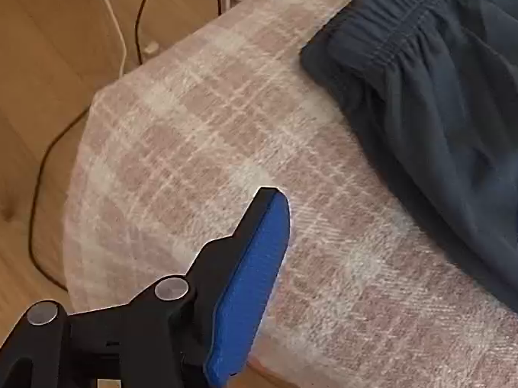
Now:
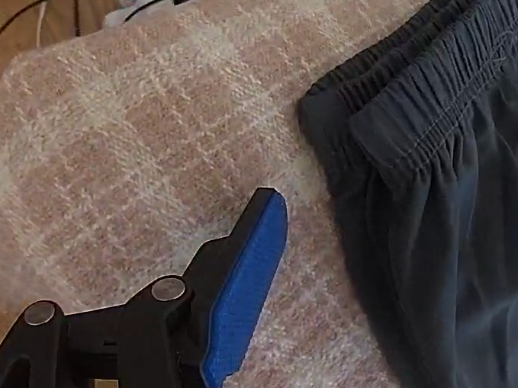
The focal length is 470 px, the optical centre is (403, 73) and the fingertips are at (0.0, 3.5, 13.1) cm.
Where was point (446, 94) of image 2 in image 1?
[400, 10]
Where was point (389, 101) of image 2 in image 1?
[351, 25]
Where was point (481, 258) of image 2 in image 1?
[480, 130]
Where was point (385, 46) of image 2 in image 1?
[357, 0]
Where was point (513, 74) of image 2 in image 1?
out of view
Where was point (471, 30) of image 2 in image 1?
out of view
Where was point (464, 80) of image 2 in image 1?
out of view
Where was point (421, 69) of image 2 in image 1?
out of view
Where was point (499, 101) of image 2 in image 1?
[459, 6]
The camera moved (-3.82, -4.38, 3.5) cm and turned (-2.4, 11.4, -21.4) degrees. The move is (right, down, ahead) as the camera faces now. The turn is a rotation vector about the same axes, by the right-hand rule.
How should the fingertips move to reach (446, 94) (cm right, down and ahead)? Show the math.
Same point in image 1: (400, 10)
Lens distortion: small
With the camera's turn undone = (400, 10) rotated by (2.4, -11.4, 21.4) degrees = (335, -25)
Disparity in y = -25 - 94 = -119 px
Pixels from centre = -25 - 73 = -98 px
Depth = (focal length × move down - pixels from centre × move ahead) / disparity = (470 × (-4.38) - (-98) × 3.5) / (-119) = (-2058.6 - (-343)) / (-119) = -1715.6 / (-119) = 14.4 cm
Right of the camera = (x - centre x) × depth / focal length = (446 - 403) × 14.4 / 470 = 1.3 cm
Down from the camera = (y - centre y) × depth / focal length = (94 - 73) × 14.4 / 470 = 0.6 cm
Offset = (right, down, depth) - fingertips = (1.3, 0.6, 14.4) - (0.0, 3.5, 13.1) = (1.3, -2.9, 1.3) cm
Between the fingers? no
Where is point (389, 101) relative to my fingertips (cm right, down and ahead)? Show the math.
Same point in image 1: (351, 25)
Lens distortion: small
With the camera's turn undone = (351, 25) rotated by (2.4, -11.4, 21.4) degrees = (281, -31)
Disparity in y = -31 - 101 = -132 px
Pixels from centre = -31 - 73 = -104 px
Depth = (focal length × move down - pixels from centre × move ahead) / disparity = (470 × (-4.38) - (-104) × 3.5) / (-132) = (-2058.6 - (-364)) / (-132) = -1694.6 / (-132) = 12.8 cm
Right of the camera = (x - centre x) × depth / focal length = (389 - 403) × 12.8 / 470 = -0.4 cm
Down from the camera = (y - centre y) × depth / focal length = (101 - 73) × 12.8 / 470 = 0.8 cm
Offset = (right, down, depth) - fingertips = (-0.4, 0.8, 12.8) - (0.0, 3.5, 13.1) = (-0.4, -2.7, -0.3) cm
Between the fingers? no
